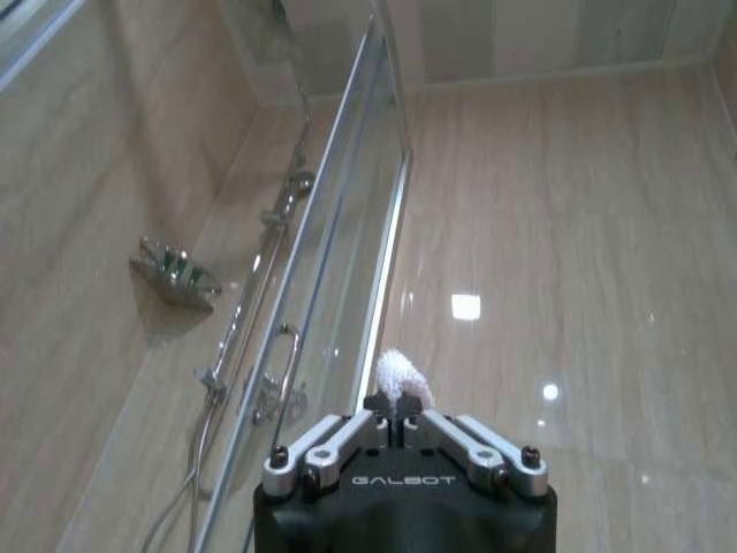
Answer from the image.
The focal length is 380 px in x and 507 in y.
What's the z-distance of the spot at 339,368 from the camera? Approx. 97 cm
Give the depth of the spot at 156,53 relative to the camera. Approx. 137 cm
Tell me which of the spot at 183,264 and the spot at 8,338 sits nearer to the lens. The spot at 8,338
From this vantage point, how far off is the spot at 509,158? Approx. 140 cm
Give the depth of the spot at 631,198 relative to the camera. Approx. 121 cm
Say the depth of the spot at 662,174. Approx. 122 cm
